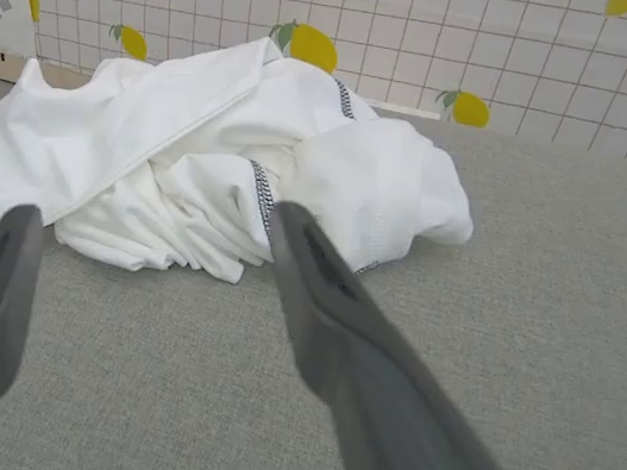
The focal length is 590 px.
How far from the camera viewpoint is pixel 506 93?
0.98m

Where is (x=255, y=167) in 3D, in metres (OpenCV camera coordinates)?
(-0.029, -0.035, 0.299)

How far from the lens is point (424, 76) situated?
0.98m

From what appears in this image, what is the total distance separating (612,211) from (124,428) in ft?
1.08

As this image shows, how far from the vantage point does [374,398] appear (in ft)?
0.27

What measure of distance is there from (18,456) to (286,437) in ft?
0.35

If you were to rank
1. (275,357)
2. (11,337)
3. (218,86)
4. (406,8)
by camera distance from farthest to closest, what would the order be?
(406,8), (218,86), (275,357), (11,337)

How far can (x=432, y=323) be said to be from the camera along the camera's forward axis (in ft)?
1.01

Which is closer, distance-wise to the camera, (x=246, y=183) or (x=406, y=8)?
(x=246, y=183)

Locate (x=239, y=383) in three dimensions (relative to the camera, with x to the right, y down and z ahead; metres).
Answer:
(-0.032, 0.064, 0.260)

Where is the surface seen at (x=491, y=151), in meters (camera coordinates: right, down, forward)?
(0.123, -0.061, 0.466)

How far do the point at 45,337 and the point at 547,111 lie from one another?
0.89 metres

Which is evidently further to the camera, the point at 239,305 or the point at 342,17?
the point at 342,17

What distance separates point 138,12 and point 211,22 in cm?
14.1

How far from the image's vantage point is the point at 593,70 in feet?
3.08

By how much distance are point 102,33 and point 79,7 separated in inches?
2.67

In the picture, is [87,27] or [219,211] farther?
[87,27]

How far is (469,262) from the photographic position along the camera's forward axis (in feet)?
1.15

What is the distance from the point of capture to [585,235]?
1.285 feet

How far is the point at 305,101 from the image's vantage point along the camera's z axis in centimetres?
33.7

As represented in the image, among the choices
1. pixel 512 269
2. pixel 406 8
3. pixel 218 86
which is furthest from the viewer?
pixel 406 8

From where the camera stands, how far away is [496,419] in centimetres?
27.2

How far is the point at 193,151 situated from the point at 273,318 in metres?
0.09
